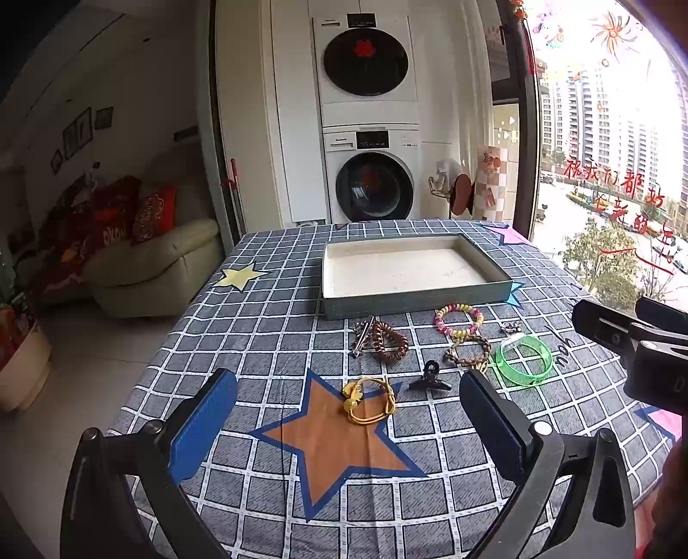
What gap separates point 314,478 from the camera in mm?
182

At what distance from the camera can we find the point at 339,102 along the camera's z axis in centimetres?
127.7

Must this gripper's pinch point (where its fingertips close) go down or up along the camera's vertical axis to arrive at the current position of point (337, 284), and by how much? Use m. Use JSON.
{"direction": "up", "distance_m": 0.050}

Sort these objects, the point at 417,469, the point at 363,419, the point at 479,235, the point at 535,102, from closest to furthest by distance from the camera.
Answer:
the point at 417,469
the point at 363,419
the point at 479,235
the point at 535,102

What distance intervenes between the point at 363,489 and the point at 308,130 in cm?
168.6

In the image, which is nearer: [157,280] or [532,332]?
[532,332]

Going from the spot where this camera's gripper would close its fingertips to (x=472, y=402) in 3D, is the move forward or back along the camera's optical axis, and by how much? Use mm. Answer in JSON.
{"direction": "back", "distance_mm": 41}

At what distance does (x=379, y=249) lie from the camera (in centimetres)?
53.3

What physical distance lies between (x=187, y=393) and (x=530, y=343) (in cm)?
43.0

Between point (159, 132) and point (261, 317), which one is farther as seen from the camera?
point (159, 132)

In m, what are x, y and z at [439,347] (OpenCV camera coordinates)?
(0.111, 0.064, 0.302)

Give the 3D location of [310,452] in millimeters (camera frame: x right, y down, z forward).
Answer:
(-32, 140, 204)

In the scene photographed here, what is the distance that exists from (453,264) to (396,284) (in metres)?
0.137

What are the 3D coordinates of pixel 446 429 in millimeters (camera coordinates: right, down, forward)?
(92, 126, 211)

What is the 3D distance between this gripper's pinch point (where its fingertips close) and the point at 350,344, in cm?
19.2

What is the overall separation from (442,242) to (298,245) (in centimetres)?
33.2

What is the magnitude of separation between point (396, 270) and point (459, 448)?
12.95 inches

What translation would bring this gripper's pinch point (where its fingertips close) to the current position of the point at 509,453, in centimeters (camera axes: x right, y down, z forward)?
(5.0, 1.4, -7.2)

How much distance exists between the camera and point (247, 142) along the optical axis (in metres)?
1.135

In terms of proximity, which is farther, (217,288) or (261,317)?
(217,288)

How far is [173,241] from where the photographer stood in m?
1.030

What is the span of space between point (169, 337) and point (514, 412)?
17.38 inches

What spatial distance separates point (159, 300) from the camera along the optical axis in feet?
3.692

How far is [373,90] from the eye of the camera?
1.222 m

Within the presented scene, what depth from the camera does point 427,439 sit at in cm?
20.6

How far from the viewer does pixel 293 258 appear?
558 mm

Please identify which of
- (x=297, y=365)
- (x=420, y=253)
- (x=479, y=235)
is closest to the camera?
(x=297, y=365)
